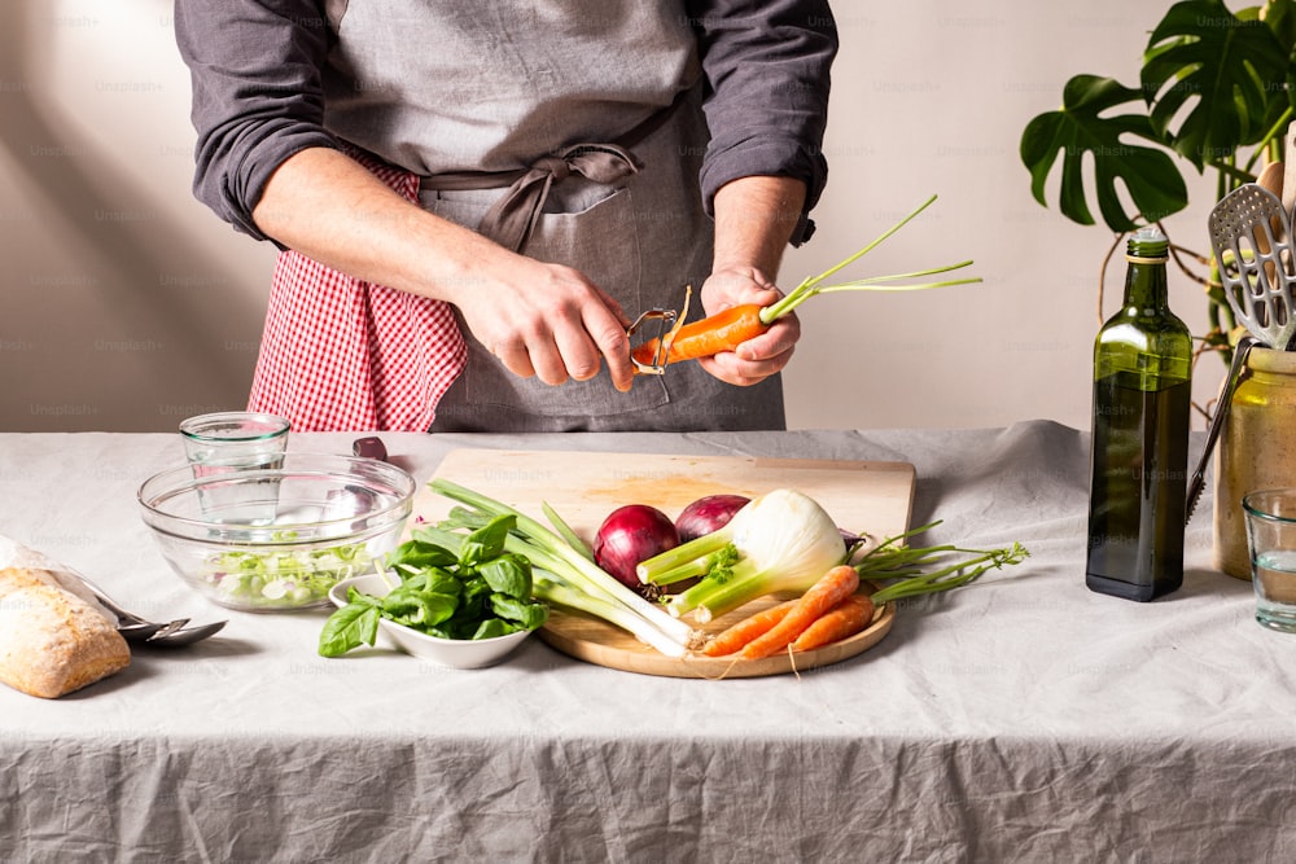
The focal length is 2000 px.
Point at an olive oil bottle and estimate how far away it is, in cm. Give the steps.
Location: (1139, 435)
Edges: (1132, 599), (1150, 228)
Size in pixels = √((1150 - 1132)² + (599 - 228)²) = 371 px
True size ≈ 28.5 cm
Distance = focal length · true size / size in pixels = 2000 · 28.5 / 371 = 153.6 cm
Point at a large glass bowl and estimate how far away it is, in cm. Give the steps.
Location: (276, 526)
Edges: (154, 536), (408, 516)
Size in pixels = √((408 - 154)² + (536 - 516)²) = 255 px
True size ≈ 19.8 cm
Distance = focal length · true size / size in pixels = 2000 · 19.8 / 255 = 155.3 cm
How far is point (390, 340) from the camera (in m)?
2.14
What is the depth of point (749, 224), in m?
2.03
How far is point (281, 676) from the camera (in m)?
1.45
